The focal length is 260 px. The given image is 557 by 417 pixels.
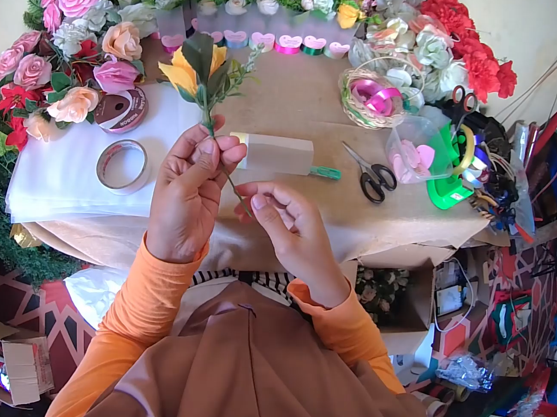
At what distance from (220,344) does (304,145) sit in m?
0.28

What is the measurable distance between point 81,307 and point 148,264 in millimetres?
585

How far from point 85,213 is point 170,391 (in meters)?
0.28

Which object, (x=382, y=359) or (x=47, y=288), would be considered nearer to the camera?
(x=382, y=359)

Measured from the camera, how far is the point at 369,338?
32.6cm

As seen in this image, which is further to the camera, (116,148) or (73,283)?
(73,283)

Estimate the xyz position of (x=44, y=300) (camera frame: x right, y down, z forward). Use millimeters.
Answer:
(-892, 392, 681)

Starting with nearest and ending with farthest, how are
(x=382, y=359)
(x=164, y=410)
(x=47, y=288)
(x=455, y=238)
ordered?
(x=164, y=410)
(x=382, y=359)
(x=455, y=238)
(x=47, y=288)

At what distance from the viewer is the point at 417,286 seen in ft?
2.73

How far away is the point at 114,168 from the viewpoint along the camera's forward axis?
0.34m

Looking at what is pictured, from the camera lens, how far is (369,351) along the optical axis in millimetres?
321

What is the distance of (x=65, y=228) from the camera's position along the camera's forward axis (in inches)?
14.83

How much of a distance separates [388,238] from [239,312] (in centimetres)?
29.6

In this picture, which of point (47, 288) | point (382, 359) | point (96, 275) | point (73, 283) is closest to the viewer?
point (382, 359)

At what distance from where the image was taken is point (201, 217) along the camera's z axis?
24.3 cm

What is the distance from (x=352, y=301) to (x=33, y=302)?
3.768ft

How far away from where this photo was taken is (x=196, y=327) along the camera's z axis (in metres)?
0.34

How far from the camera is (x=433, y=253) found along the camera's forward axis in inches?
28.03

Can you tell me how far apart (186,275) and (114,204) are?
17.3cm

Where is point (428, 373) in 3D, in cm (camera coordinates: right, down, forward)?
(71.0, 74.0, 87.0)

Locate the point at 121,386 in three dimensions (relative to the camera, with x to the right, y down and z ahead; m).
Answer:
(-0.130, 0.165, 0.164)

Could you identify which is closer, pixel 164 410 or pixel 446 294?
pixel 164 410

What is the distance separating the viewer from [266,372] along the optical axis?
24.0 centimetres
